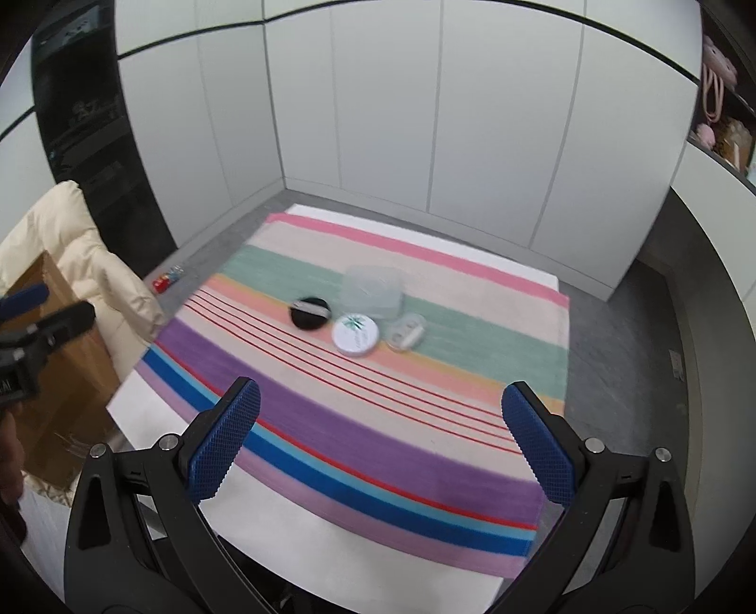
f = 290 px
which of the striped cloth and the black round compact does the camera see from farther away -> black round compact
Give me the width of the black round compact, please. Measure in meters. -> 0.053
